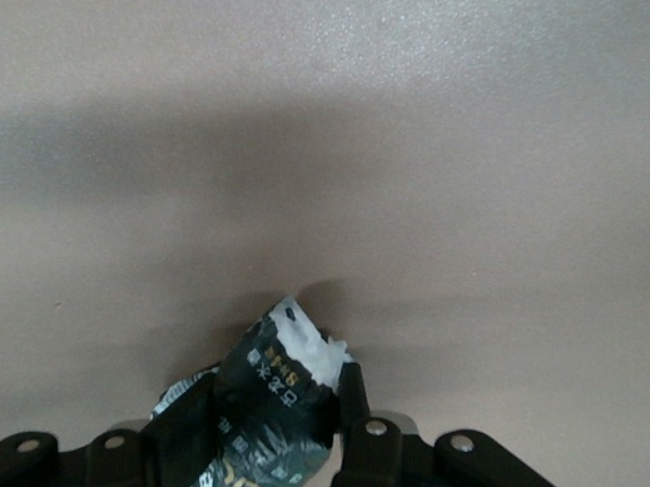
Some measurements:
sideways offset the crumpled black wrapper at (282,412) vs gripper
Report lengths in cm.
0.3 cm right.
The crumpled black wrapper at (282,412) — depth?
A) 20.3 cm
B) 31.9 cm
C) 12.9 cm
C
